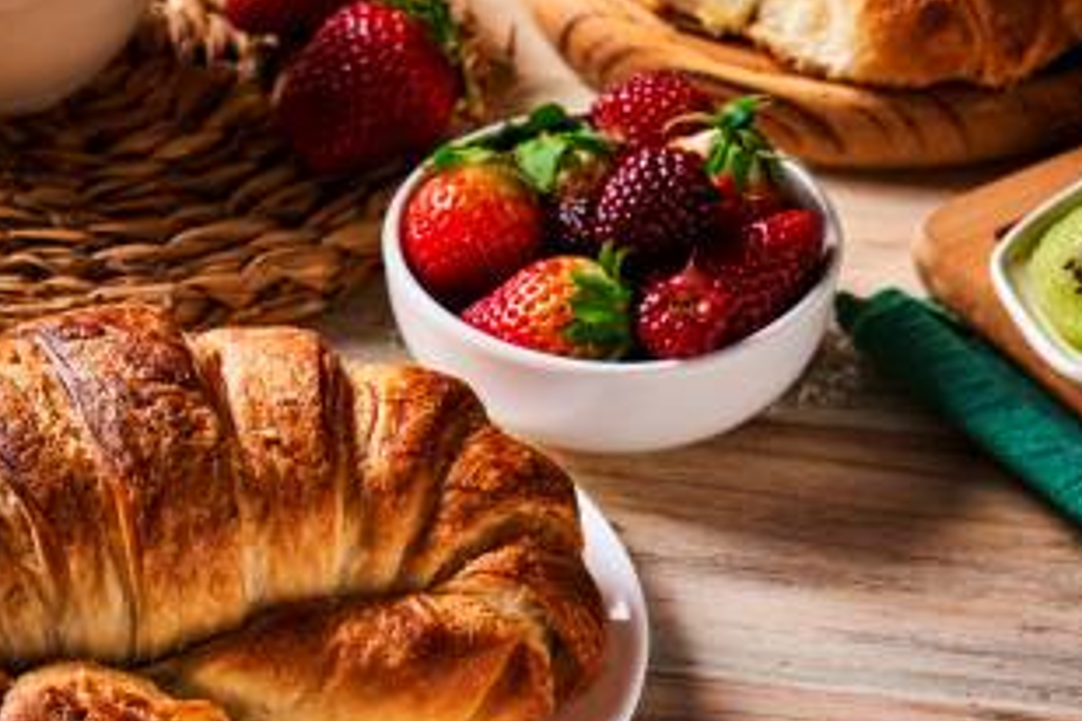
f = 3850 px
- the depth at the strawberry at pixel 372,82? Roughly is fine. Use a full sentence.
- Relative to the camera, the strawberry at pixel 372,82 sits at a depth of 880 millimeters.
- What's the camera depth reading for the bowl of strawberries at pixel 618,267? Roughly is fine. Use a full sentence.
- The depth of the bowl of strawberries at pixel 618,267 is 812 millimeters.
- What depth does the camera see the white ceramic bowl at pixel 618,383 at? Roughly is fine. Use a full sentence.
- The depth of the white ceramic bowl at pixel 618,383 is 809 millimeters.
